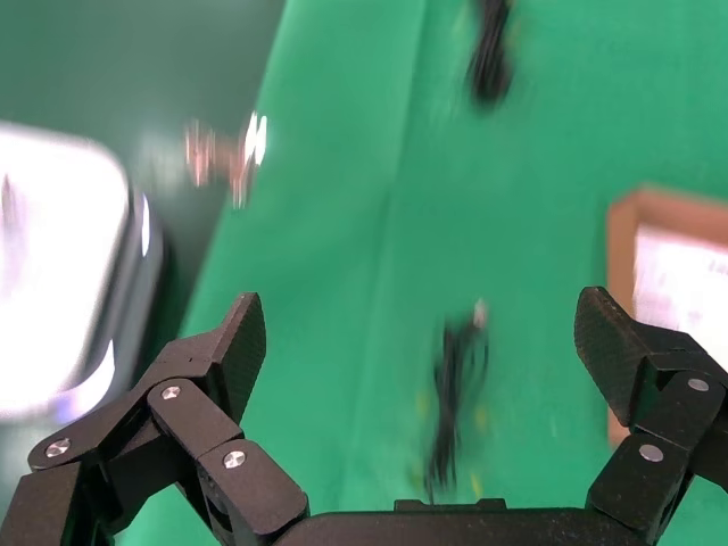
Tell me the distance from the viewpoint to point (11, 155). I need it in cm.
44.0 centimeters
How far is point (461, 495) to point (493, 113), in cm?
38.0 centimeters
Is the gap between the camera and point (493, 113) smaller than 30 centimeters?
nope
